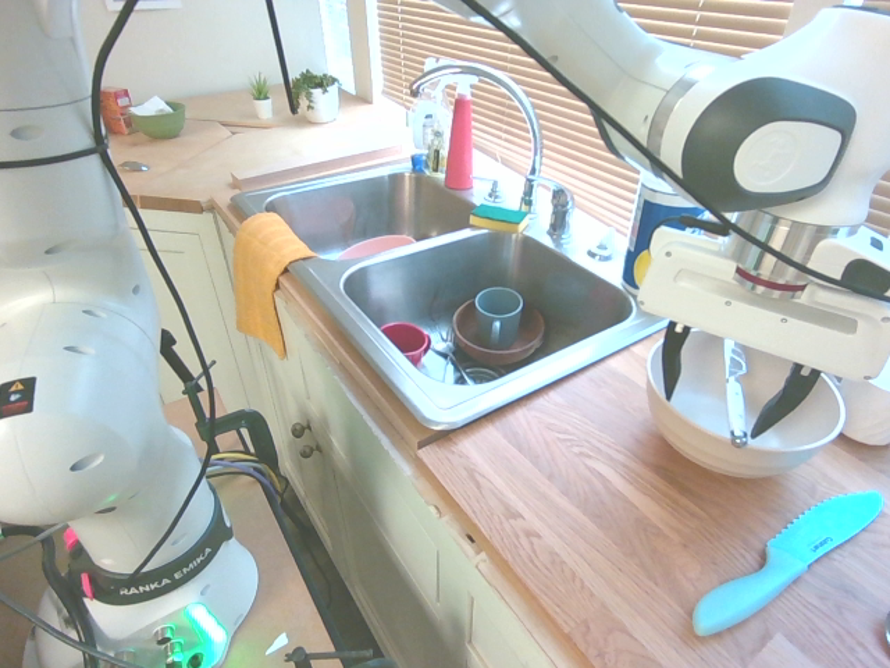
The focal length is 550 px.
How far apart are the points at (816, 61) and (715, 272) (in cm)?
17.4
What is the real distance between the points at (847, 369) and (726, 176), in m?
0.21
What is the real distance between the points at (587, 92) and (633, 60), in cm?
3.9
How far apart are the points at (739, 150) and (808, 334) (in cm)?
19.4
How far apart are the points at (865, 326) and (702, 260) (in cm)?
12.6
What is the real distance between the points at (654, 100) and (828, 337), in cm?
23.5
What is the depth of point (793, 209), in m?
0.39
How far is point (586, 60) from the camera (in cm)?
40.7
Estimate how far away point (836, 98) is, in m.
0.33
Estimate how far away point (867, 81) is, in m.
0.34
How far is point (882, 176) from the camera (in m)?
0.38
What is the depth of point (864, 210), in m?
0.39
